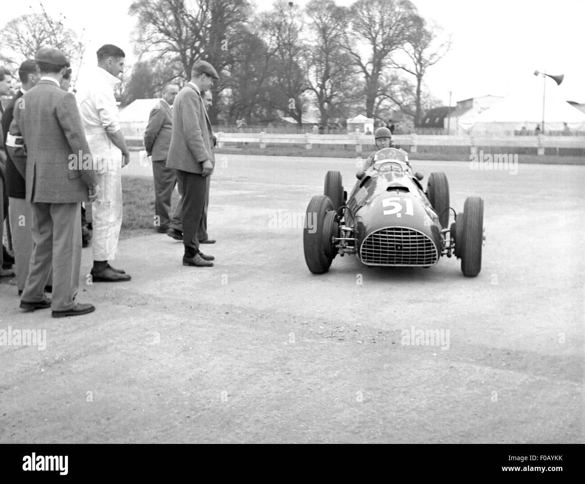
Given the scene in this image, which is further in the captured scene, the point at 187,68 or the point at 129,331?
the point at 187,68

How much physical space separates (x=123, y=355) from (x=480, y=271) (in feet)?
13.1

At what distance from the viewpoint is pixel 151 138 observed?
10.8 meters

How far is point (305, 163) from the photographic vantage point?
81.8 ft

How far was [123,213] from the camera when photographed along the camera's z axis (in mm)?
12453

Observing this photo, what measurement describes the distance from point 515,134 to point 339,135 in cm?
793

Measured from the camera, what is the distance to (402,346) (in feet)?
17.5

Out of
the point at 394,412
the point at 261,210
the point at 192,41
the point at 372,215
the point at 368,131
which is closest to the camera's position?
the point at 394,412

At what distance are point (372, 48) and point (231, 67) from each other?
34.7 feet

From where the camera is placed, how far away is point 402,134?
35.6 metres

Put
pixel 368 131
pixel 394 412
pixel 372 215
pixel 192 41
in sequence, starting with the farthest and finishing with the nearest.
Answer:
pixel 192 41
pixel 368 131
pixel 372 215
pixel 394 412

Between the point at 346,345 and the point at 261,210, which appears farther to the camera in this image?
the point at 261,210

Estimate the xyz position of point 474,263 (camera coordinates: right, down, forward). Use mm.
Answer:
(1803, 209, 7355)

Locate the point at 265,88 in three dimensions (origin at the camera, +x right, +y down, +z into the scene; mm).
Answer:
(-1748, -9986, 48469)

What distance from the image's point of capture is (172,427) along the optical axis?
398 cm

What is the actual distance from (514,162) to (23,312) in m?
21.8

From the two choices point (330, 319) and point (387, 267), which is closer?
point (330, 319)

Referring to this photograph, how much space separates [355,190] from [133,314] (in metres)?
3.52

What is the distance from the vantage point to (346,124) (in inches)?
1843

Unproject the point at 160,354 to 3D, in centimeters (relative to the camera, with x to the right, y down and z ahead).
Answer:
(-93, 79, 523)

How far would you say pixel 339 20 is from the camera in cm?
4266

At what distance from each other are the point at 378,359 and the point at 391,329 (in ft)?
2.42

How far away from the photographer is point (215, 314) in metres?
6.31
